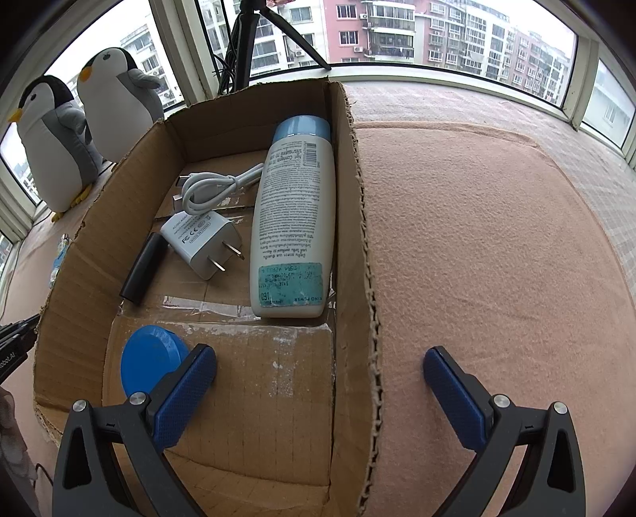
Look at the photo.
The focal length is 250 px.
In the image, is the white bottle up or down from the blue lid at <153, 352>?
up
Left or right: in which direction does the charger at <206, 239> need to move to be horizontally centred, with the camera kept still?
right
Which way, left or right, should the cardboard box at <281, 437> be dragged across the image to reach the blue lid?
left
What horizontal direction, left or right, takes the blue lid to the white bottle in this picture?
right
